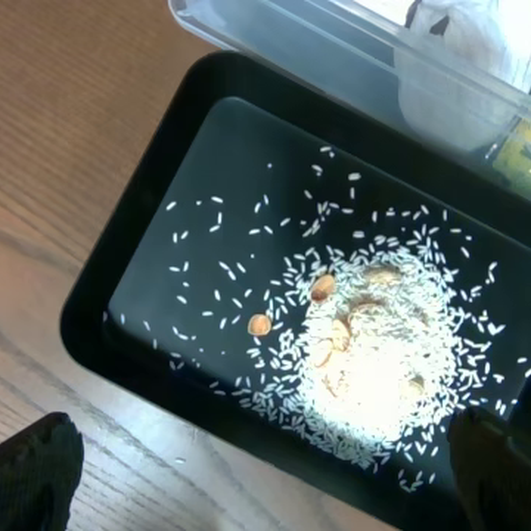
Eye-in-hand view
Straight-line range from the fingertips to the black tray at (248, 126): 230 mm.
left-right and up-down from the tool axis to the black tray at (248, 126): 7 mm left, 21 mm up.
